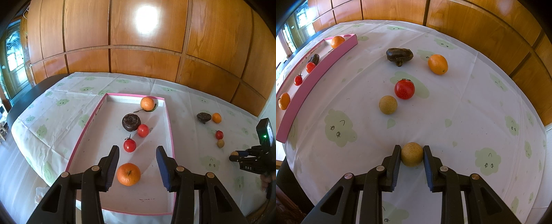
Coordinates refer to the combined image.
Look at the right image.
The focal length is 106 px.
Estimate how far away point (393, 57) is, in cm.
15.2
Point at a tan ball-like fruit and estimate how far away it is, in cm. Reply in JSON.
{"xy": [412, 156], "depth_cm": 10.3}
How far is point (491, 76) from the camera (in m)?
0.200
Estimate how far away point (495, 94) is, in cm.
17.9
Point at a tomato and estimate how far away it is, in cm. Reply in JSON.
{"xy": [405, 89], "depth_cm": 13.3}
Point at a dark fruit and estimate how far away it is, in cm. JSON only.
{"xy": [399, 54], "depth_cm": 14.9}
